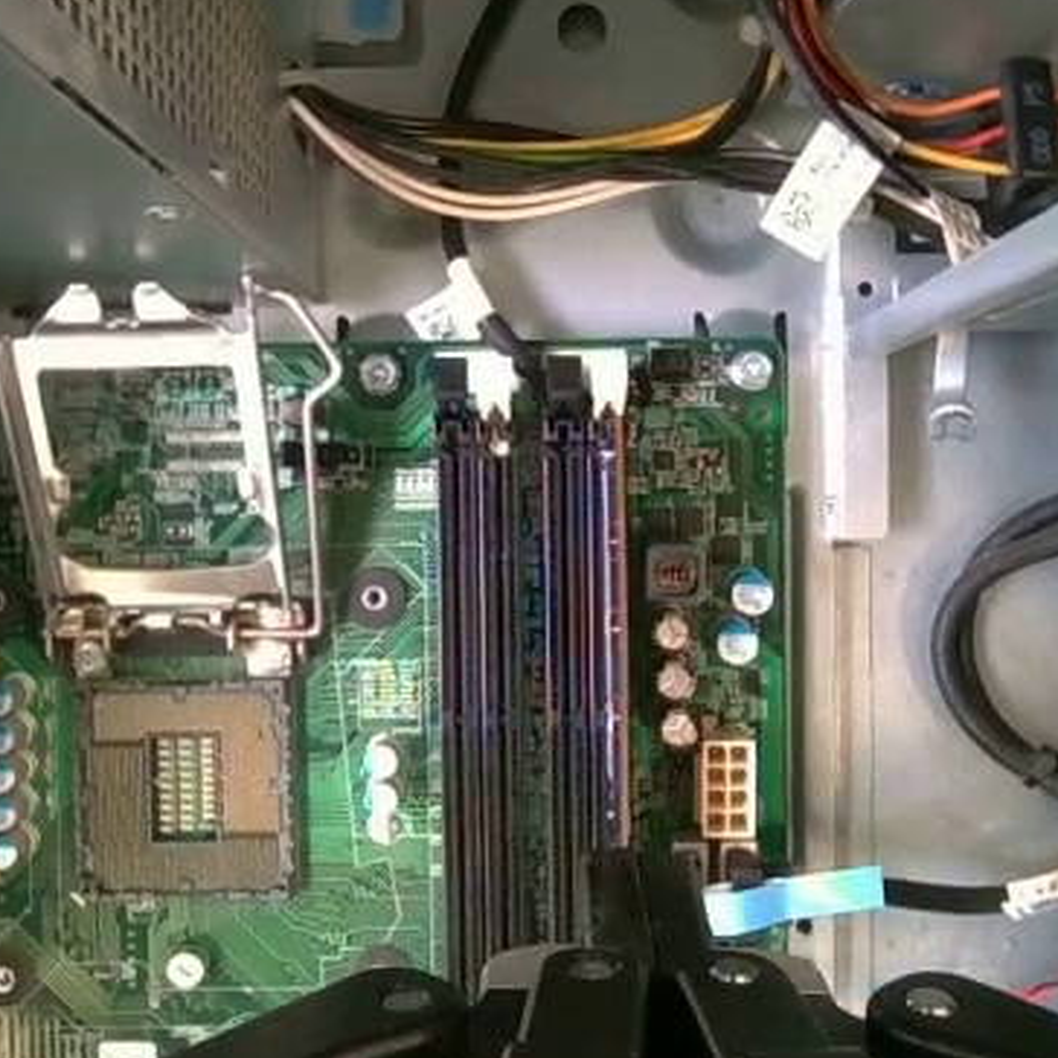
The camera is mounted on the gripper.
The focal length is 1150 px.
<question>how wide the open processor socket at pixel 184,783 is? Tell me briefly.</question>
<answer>roughly 4.0 cm</answer>
